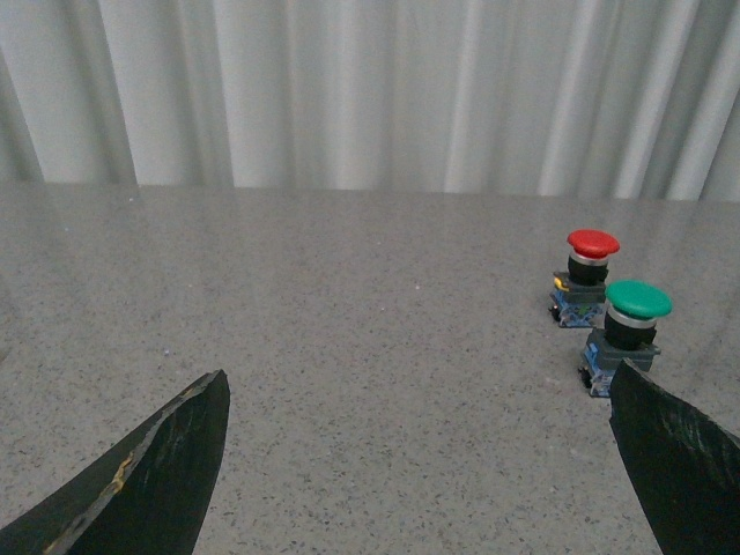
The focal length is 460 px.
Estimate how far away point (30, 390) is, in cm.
31.2
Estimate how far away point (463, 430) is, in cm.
28.5
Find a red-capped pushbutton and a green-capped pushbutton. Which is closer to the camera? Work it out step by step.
Red-capped pushbutton: at (592, 243), depth: about 35.1 cm
Green-capped pushbutton: at (641, 301), depth: about 27.8 cm
Depths: 27.8 < 35.1
Closer: green-capped pushbutton
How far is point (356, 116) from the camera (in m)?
0.64
